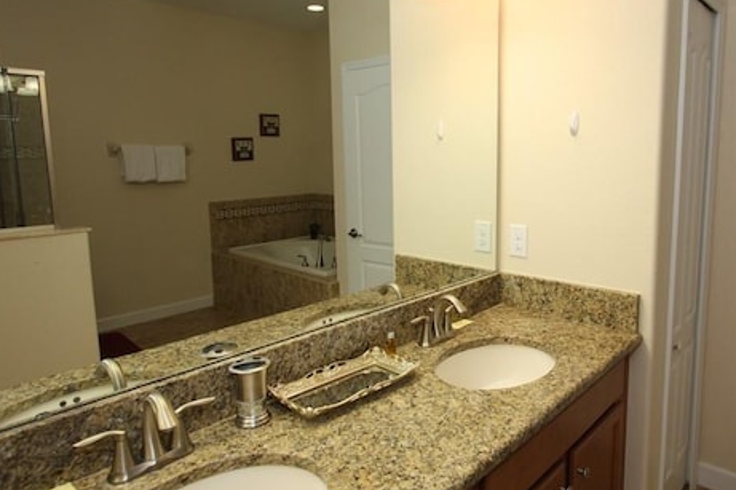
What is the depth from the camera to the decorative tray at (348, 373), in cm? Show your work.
Edge pixels: (283, 406), (405, 360)
Real size across the line of sight ≈ 32.2 cm
Size in the image = √((405 - 283)² + (406 - 360)²) = 130 px
Focal length ≈ 510 px
Distance = focal length × real size / size in the image = 510 × 32.2 / 130 = 126.3 cm
